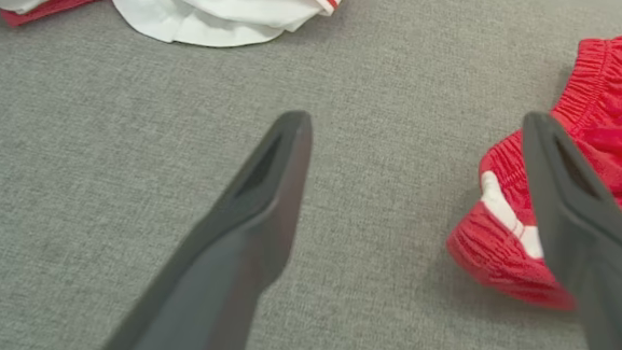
**Which is the more faraway one, the point at 569,45 or the point at 253,193?
A) the point at 569,45
B) the point at 253,193**
A

**what depth is the point at 411,70 at
A) 0.532 meters
B) 2.139 meters
C) 1.066 meters
D) 0.265 meters**
D

**distance the point at 119,159 and the point at 411,70
A) 0.142 meters
B) 0.245 meters**
A

**is the point at 18,102 nearer to camera compared to the point at 472,74
A) Yes
B) No**
A

**which one closer to camera, the point at 236,5 or the point at 119,159?
A) the point at 236,5
B) the point at 119,159**
B

**How much distance lies between the point at 18,102 and the point at 253,193, point to point?
A) 0.180 meters
B) 0.088 meters**
A

